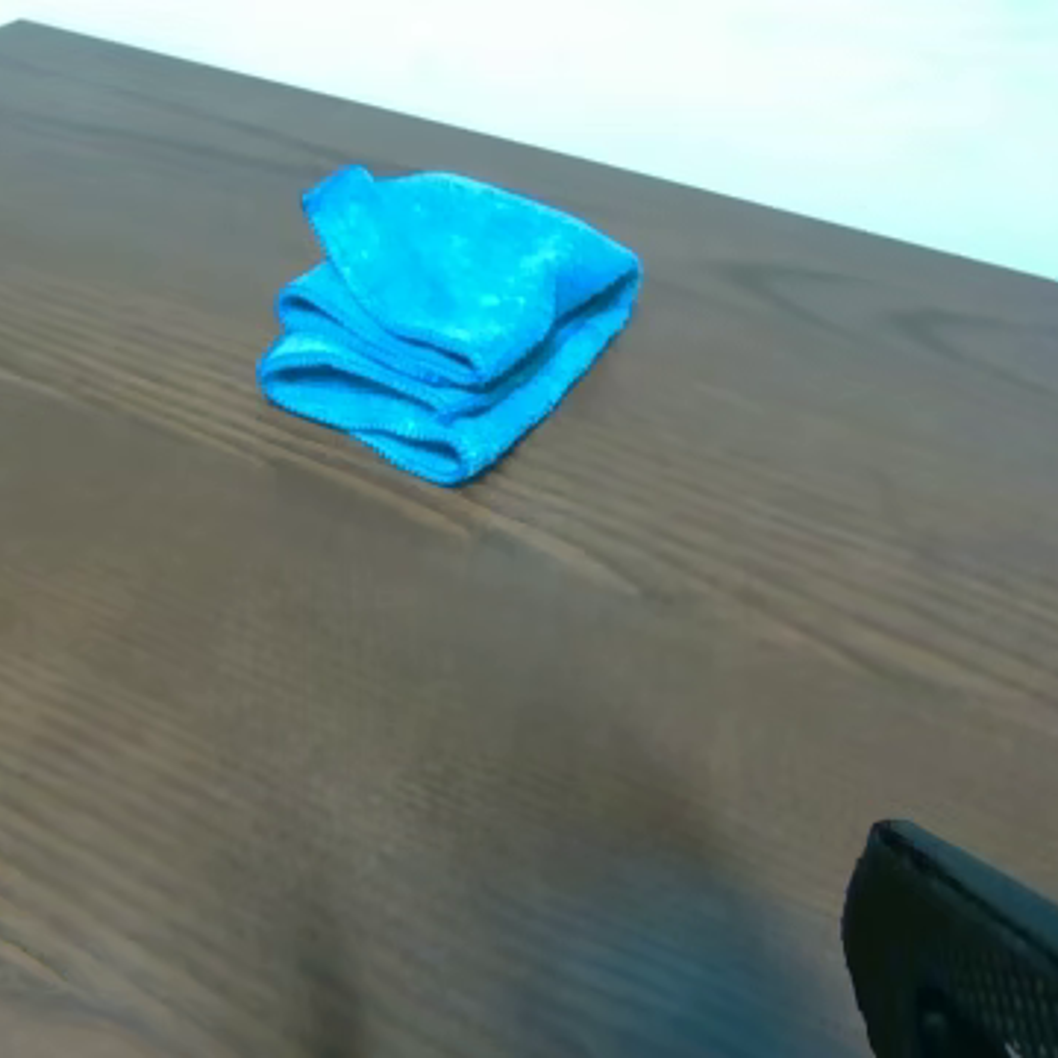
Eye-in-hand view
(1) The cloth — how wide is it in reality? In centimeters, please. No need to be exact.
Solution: 11 cm
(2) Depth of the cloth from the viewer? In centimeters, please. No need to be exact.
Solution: 37 cm
